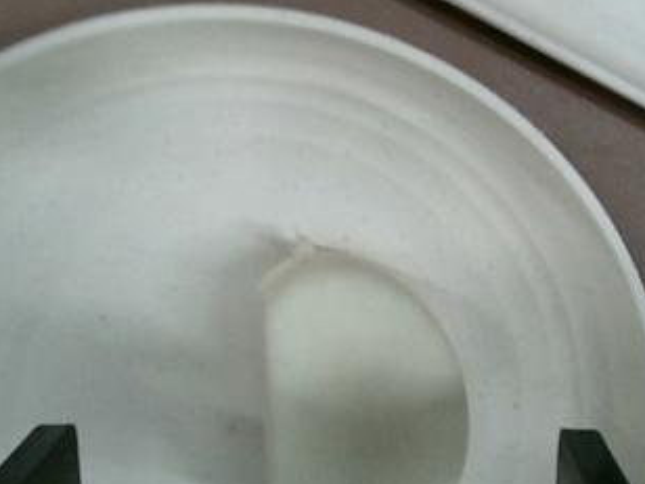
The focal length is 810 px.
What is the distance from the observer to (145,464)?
0.197 m

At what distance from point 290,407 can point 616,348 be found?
0.076 metres

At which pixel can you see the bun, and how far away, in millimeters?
(363, 403), 175 millimeters

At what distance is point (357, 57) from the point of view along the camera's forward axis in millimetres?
168

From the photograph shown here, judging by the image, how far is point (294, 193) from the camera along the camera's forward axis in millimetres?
184

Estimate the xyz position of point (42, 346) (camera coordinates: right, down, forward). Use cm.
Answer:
(-6.3, 2.3, 18.9)

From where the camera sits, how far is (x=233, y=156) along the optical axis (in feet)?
0.593

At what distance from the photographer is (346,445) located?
174mm

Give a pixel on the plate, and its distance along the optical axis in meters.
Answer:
(9, 267), 0.183 meters

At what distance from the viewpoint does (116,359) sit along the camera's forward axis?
19.1 cm

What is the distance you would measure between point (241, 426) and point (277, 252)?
0.043 meters

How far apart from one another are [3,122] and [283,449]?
91 mm

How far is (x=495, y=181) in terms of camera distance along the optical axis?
0.584 feet

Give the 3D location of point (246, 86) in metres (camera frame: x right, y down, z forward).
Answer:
(-0.016, -0.034, 0.174)

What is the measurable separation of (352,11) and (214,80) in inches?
1.46

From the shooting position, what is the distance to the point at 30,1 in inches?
7.14
